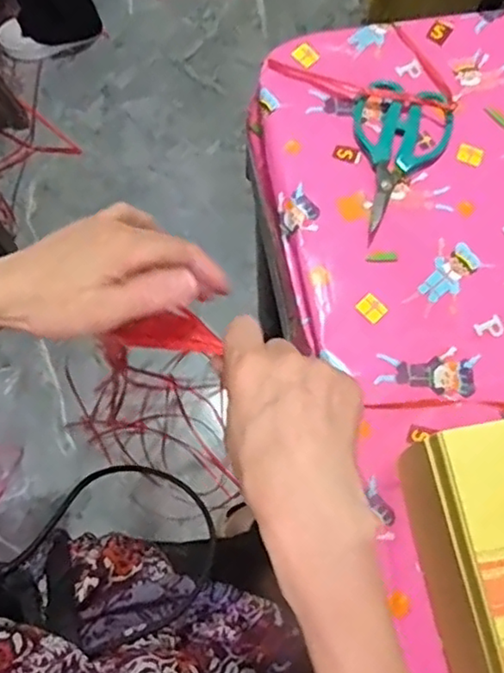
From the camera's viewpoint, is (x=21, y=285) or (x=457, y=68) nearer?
(x=21, y=285)

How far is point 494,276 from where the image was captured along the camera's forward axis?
1.703 feet

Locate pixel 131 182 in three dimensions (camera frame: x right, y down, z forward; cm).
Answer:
(-26.2, -33.4, 139.9)

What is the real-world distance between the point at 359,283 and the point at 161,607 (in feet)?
1.027

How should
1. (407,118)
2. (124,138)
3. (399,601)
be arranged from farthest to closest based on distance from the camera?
(124,138)
(407,118)
(399,601)

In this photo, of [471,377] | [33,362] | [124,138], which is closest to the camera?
[471,377]

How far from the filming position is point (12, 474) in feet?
2.842

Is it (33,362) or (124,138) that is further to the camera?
(124,138)

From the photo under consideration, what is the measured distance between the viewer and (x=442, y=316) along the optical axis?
506 mm

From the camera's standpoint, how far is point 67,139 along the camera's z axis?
1418mm

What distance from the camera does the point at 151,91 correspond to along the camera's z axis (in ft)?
4.755

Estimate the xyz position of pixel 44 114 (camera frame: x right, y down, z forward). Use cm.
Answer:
(-45.9, -49.1, 143.1)

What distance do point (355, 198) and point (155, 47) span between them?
1.131 m

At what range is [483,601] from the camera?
342mm

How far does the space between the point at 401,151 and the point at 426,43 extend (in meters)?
0.119

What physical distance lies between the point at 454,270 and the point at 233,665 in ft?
1.299

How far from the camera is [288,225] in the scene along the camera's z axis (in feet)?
1.754

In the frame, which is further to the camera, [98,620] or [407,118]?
[407,118]

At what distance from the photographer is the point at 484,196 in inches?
21.30

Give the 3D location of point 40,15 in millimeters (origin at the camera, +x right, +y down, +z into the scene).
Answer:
(-453, -684, 1390)

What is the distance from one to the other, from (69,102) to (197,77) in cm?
29.4

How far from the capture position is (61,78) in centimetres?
144.4

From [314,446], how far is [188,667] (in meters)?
0.277
